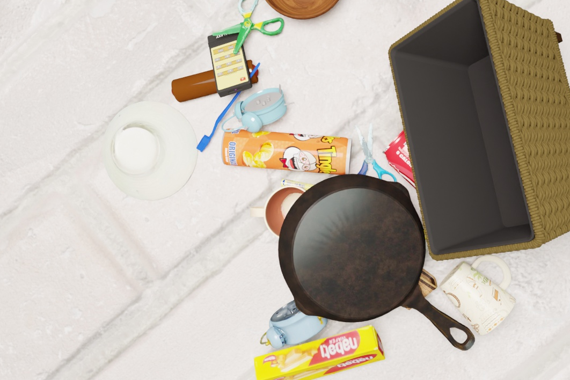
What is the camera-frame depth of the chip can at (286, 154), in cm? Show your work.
Edges: (222, 147), (350, 156)
True span across the view ≈ 21.5 cm
Span in the image = sqrt((350 - 222)^2 + (156 - 147)^2) = 128 px
Focal length ≈ 490 px
Depth = focal length * true span / span in the image = 490 * 21.5 / 128 = 82.3 cm
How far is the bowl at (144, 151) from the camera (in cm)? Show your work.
Edges: (150, 101), (150, 200)
True span across the view ≈ 17.1 cm
Span in the image = 200 - 101 = 99 px
Depth = focal length * true span / span in the image = 490 * 17.1 / 99 = 84.6 cm
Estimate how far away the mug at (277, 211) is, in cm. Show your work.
Edges: (301, 188), (274, 234)
True span across the view ≈ 8.7 cm
Span in the image = sqrt((301 - 274)^2 + (234 - 188)^2) = 53 px
Depth = focal length * true span / span in the image = 490 * 8.7 / 53 = 80.4 cm
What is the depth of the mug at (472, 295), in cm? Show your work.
Edges: (460, 263), (505, 318)
True span across the view ≈ 11.6 cm
Span in the image = sqrt((505 - 460)^2 + (318 - 263)^2) = 71 px
Depth = focal length * true span / span in the image = 490 * 11.6 / 71 = 80.1 cm
